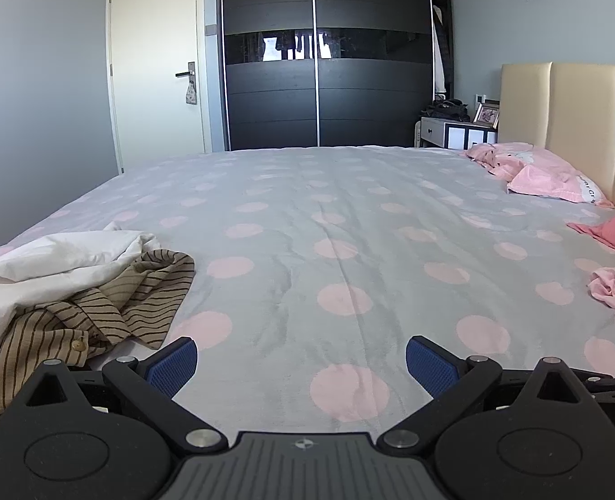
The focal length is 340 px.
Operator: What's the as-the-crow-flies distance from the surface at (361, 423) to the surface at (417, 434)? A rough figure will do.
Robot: 0.22 m
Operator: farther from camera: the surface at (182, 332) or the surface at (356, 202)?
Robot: The surface at (356, 202)
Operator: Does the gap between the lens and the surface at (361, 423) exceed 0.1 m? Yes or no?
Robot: Yes
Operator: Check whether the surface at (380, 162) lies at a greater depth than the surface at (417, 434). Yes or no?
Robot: Yes
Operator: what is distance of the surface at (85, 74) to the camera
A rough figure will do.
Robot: 1.85 m
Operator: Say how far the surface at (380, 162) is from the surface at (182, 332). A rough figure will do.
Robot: 1.08 m
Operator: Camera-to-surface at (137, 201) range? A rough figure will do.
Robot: 0.88 m
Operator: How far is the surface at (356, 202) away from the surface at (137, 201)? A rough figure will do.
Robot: 0.61 m
